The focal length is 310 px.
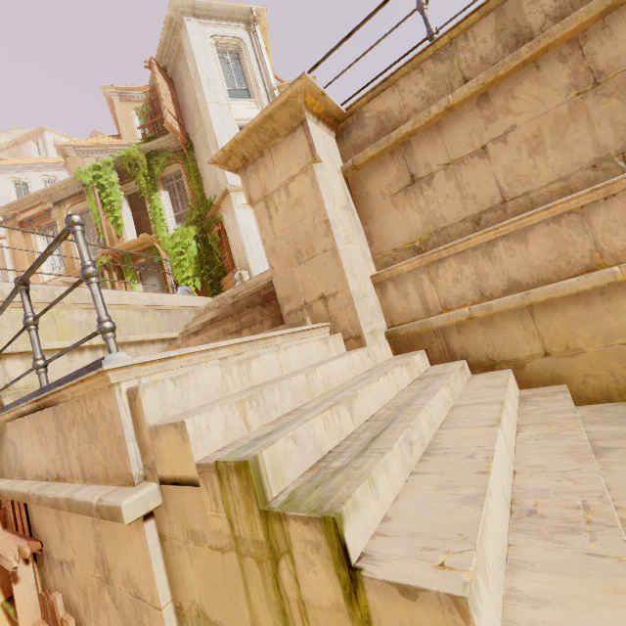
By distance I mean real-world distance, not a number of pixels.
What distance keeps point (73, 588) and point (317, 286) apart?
3.24 meters

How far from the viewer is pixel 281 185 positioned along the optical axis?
12.4ft

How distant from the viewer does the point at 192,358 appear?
209cm

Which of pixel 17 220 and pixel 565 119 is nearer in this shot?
pixel 565 119

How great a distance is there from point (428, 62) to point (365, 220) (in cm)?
174

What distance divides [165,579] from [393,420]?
1473mm

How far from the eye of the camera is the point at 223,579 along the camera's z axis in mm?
1371

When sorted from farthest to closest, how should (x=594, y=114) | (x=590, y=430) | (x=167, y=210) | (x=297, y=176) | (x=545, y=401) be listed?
(x=167, y=210) > (x=297, y=176) > (x=594, y=114) > (x=545, y=401) > (x=590, y=430)

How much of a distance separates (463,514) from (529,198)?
9.82 feet

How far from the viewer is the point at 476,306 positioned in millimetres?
2980

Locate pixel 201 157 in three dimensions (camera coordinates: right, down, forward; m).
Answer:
(-5.02, -7.00, 14.14)

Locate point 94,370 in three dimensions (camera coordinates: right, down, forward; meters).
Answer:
(-1.29, 0.34, 1.85)

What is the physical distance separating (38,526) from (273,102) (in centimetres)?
466

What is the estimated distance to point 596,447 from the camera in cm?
202

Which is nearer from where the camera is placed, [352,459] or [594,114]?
[352,459]

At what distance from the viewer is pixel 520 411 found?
244 cm

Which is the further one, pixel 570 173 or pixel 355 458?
pixel 570 173

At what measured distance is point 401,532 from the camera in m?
1.10

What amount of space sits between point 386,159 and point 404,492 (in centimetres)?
352

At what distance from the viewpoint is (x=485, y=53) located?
3.06 m

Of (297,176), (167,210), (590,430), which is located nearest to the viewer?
(590,430)

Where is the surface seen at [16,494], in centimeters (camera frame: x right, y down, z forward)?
(-244, 149, 257)

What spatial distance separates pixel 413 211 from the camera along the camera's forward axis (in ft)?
11.7
